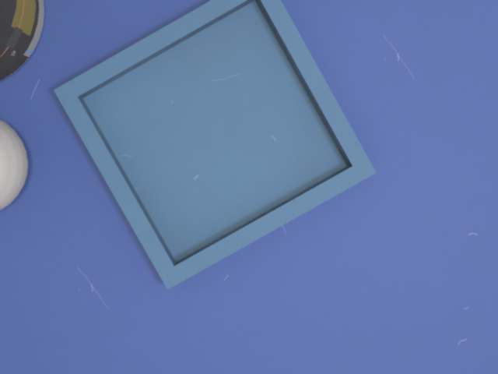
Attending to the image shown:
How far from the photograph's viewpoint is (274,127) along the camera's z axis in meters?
0.329

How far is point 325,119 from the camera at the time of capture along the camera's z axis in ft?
1.059

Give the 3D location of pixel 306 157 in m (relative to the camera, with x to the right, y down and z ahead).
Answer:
(0.025, -0.013, 0.329)

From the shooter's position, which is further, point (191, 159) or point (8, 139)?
point (191, 159)

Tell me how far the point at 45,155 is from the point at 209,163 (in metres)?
0.072

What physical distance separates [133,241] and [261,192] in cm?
6.0

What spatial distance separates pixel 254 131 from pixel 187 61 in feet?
0.137

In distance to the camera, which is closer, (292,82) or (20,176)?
(20,176)

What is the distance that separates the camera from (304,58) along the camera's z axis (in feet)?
1.041

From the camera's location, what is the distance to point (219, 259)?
321 millimetres

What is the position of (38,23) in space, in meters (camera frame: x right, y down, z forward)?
(-0.088, -0.068, 0.318)

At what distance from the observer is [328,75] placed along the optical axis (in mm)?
331

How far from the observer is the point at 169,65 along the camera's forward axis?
32.8 cm

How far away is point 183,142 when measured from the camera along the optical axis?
12.96 inches

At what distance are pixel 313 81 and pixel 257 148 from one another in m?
0.038

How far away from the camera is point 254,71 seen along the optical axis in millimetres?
328
